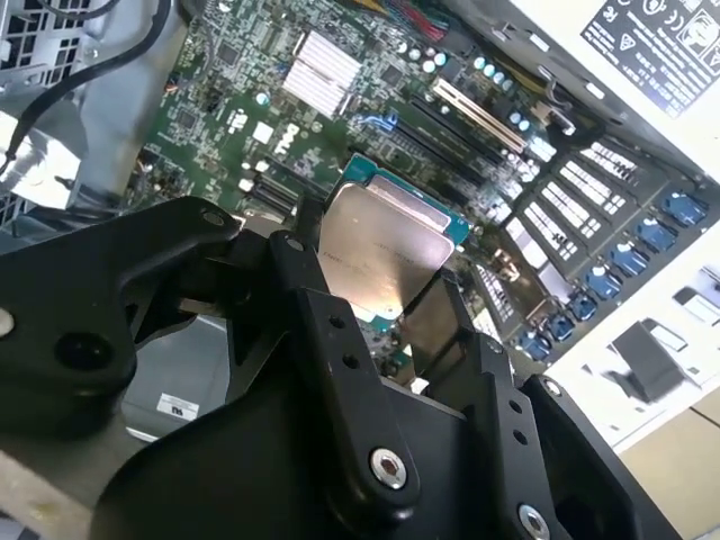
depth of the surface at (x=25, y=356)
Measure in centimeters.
about 5.7 centimeters
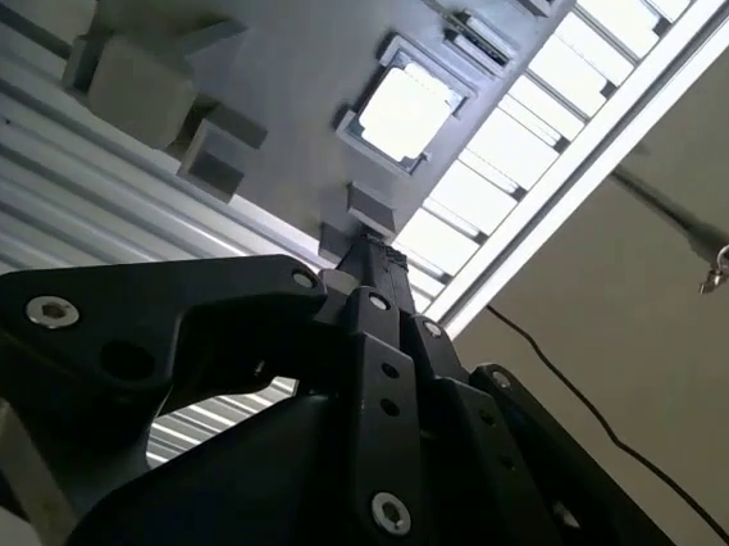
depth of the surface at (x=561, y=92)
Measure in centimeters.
about 30.8 centimeters
